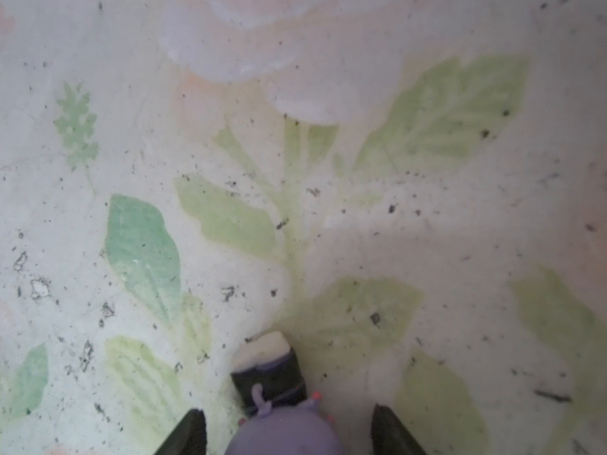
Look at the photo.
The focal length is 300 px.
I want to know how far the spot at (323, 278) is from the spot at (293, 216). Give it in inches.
0.9 inches

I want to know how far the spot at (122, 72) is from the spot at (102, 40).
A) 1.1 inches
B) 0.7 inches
B

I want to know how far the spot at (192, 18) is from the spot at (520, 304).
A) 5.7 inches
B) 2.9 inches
A

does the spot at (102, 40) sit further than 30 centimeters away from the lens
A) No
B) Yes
A

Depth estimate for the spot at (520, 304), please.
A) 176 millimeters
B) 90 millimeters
B

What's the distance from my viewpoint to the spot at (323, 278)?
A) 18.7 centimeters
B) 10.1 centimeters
B

